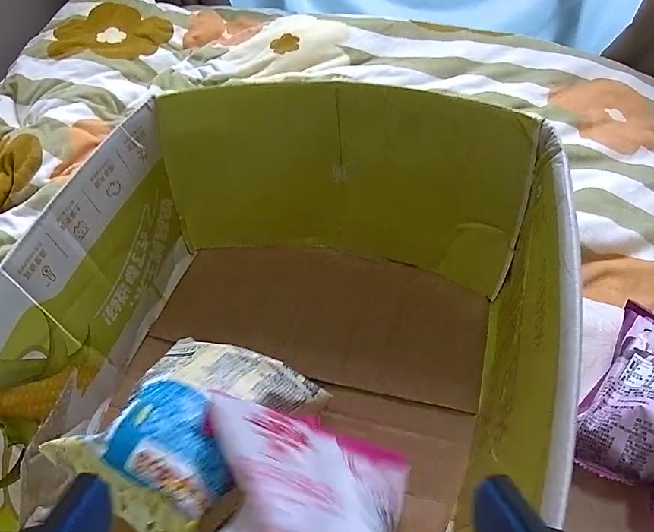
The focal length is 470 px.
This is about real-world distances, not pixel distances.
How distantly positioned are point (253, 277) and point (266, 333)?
0.046 m

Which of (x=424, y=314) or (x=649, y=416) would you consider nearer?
(x=649, y=416)

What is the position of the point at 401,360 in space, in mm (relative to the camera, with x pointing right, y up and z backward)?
(45, -55, -272)

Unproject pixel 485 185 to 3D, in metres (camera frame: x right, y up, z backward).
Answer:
(0.093, 0.050, -0.261)

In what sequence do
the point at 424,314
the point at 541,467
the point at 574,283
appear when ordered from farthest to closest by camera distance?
the point at 424,314, the point at 574,283, the point at 541,467

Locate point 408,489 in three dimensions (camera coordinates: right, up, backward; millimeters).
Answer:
(45, -115, -220)

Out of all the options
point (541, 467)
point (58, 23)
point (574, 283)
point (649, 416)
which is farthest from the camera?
point (58, 23)

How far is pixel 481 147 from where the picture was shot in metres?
0.250

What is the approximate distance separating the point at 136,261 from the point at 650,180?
2.641 feet

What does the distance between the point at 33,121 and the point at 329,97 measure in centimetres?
79.9

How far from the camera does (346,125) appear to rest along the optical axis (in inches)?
10.80

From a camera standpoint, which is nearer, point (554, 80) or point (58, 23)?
point (554, 80)

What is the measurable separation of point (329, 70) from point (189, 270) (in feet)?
2.371

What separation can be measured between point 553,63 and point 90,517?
1107 mm

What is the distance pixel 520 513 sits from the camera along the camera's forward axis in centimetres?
8.5

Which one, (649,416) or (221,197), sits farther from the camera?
(221,197)

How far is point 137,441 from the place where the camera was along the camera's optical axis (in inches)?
6.33

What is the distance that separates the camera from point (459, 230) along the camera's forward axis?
28.6cm

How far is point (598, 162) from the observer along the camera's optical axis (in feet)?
2.275

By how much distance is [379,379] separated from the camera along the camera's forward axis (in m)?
0.266

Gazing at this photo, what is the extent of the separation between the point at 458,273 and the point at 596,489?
0.163 meters

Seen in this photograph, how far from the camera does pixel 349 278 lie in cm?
31.4

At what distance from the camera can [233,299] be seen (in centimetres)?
31.2
